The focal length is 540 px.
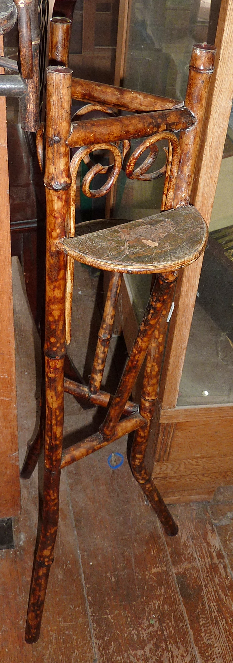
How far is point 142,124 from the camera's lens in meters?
0.63

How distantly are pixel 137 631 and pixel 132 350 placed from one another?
0.65m

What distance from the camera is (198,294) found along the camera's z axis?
42.1 inches

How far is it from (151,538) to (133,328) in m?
0.53

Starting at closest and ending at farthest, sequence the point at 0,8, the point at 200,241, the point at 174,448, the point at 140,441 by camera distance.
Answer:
the point at 0,8 → the point at 200,241 → the point at 140,441 → the point at 174,448

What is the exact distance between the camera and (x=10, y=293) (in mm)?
880

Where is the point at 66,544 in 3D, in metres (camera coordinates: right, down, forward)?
(-0.11, 0.49, 1.24)

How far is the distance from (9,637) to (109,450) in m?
0.51

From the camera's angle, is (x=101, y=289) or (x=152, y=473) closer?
(x=152, y=473)

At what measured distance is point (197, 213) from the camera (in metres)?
0.74

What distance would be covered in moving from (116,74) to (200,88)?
3.09 ft

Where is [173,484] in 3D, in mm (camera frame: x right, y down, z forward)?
(139, 374, 1324)

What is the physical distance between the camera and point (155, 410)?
3.94 ft

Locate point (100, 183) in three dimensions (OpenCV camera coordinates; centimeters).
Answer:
(-6, -56, 205)

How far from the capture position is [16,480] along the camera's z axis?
3.73 ft

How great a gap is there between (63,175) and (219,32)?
362 mm

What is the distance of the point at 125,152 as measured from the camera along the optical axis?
0.72m

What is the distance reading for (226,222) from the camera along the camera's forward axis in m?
1.02

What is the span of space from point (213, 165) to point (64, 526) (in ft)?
2.87

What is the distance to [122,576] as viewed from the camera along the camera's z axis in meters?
1.19

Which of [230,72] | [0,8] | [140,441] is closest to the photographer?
[0,8]

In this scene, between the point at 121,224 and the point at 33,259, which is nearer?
the point at 121,224

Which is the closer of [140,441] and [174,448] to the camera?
[140,441]
